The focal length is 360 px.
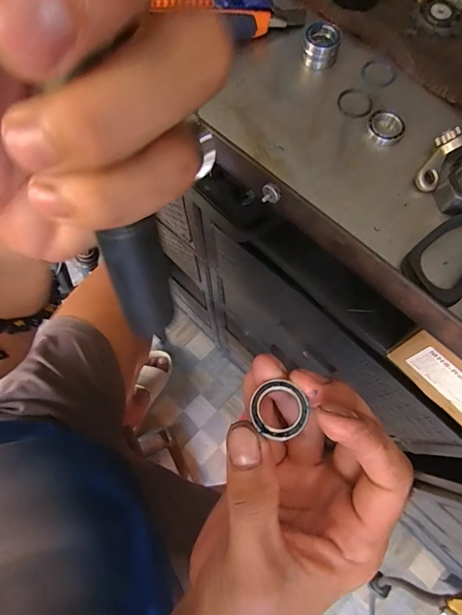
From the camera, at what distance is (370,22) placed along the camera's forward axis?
269mm

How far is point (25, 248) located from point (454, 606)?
440 mm

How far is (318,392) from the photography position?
157 millimetres

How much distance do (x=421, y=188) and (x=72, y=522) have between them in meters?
0.37

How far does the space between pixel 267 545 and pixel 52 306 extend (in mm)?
174

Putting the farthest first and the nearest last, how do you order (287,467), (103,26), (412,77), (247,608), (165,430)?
(165,430), (412,77), (287,467), (247,608), (103,26)

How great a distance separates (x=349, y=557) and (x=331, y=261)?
23.1 cm

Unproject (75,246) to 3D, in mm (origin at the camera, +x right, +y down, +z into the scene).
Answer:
(-58, -23, 137)

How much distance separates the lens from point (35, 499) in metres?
0.28

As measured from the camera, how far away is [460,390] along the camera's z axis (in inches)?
9.98

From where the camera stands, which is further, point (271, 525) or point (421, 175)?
point (421, 175)

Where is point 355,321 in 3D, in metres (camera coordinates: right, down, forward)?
(0.115, 0.013, 0.336)

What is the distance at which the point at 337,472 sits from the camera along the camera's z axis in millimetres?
189

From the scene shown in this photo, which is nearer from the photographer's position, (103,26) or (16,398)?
(103,26)

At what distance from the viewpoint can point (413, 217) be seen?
225 mm

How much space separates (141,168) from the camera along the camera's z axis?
0.303 feet

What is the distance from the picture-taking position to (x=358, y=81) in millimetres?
257

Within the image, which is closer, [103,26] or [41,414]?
[103,26]

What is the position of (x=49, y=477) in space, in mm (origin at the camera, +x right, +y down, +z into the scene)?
(-157, 146, 315)

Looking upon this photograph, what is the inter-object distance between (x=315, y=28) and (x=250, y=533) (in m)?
0.31

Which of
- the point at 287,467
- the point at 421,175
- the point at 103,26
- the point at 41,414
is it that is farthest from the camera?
the point at 41,414

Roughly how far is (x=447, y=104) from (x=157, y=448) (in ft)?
3.13

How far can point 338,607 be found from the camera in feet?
2.97
